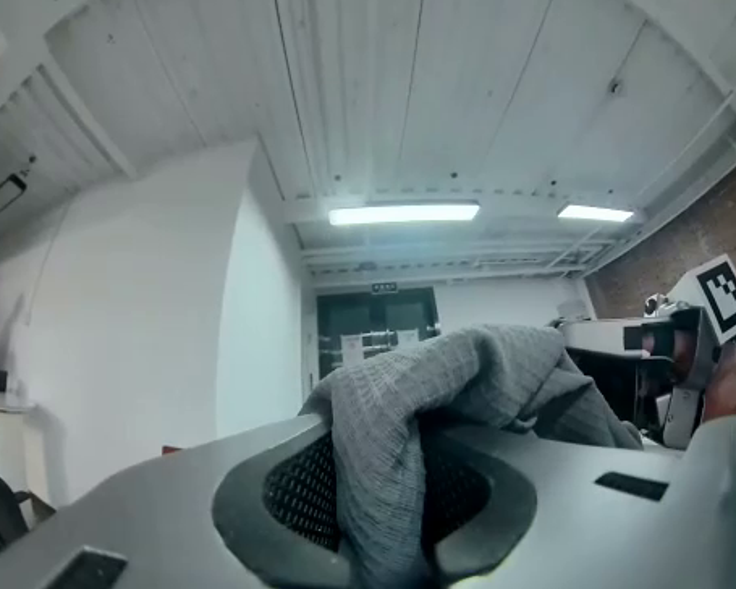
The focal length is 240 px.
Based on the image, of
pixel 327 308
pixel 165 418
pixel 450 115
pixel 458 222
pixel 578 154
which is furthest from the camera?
pixel 327 308

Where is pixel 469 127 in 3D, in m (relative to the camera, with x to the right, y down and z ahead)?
(0.771, -1.260, 1.544)

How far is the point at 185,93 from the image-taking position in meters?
1.05

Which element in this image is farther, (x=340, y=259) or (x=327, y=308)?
(x=327, y=308)

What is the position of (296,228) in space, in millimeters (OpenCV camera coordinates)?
(-787, -724, 2589)

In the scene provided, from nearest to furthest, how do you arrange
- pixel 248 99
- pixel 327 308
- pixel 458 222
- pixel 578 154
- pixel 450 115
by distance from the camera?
pixel 248 99
pixel 450 115
pixel 578 154
pixel 458 222
pixel 327 308

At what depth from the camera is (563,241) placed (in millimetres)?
2958

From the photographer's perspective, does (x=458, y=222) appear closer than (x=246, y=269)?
No

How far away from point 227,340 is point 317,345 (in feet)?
8.54

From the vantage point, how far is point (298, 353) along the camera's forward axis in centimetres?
232.3

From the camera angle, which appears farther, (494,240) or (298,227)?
(494,240)

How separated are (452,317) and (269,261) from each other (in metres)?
2.97

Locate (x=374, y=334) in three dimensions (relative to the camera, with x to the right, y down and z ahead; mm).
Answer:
(99, 610, 3718)

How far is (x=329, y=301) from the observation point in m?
3.89

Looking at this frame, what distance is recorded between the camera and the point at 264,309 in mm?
1562

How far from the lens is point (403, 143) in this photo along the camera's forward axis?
5.525ft

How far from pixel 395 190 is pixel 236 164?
54.18 inches

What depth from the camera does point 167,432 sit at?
2.662ft

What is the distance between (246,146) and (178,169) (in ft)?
1.75

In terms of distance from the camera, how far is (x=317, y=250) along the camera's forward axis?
2.73 m

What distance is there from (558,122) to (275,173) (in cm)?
238.4

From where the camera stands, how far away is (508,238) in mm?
3071

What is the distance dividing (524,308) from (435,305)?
5.323 feet
